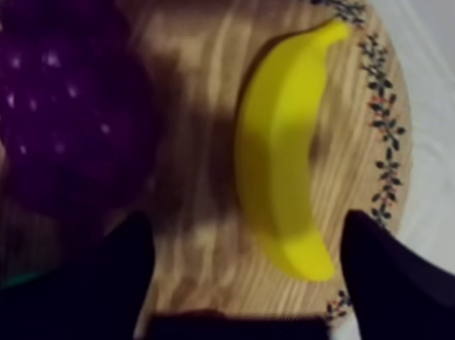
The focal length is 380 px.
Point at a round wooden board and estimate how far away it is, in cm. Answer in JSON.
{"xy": [191, 32], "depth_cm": 16.6}
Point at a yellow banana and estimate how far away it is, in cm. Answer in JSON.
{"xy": [280, 149], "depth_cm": 16.6}
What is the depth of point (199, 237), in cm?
19.6
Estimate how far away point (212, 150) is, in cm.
18.7
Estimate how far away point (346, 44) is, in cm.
20.0
